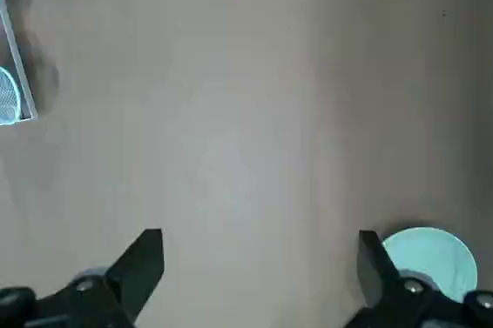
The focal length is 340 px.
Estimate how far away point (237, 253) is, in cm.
62.8
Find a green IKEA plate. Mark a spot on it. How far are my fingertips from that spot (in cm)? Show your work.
Where the fingertips would meet: pixel (262, 236), depth ≈ 15.6 cm
Green IKEA plate: pixel (434, 257), depth ≈ 61.1 cm
Ahead = object depth - fingertip depth = 61.1 - 15.6 = 45.5 cm
Right of the fingertips ≈ 28.8 cm
Down from the fingertips ≈ 18.9 cm
Straight-line distance = √(ahead² + right² + down²) = √(45.5² + 28.8² + 18.9²) = 57.1 cm
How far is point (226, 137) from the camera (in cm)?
59.7
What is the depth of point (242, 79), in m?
0.581
